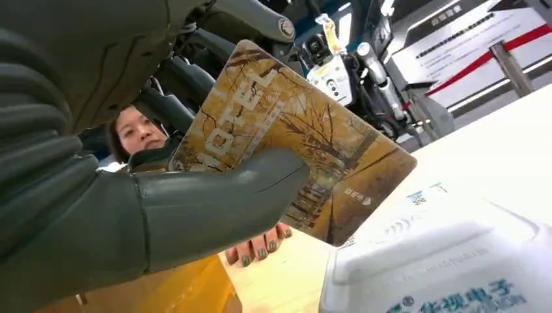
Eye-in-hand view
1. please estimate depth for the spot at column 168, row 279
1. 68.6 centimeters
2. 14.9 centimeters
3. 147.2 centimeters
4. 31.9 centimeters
2. 14.9 centimeters
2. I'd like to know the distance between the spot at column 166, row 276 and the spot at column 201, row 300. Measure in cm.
3.1 centimeters
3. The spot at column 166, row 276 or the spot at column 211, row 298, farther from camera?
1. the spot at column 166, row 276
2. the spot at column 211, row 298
2. the spot at column 211, row 298
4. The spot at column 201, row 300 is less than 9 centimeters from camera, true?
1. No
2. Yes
1. No
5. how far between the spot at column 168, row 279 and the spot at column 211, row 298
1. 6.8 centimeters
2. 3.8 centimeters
2. 3.8 centimeters
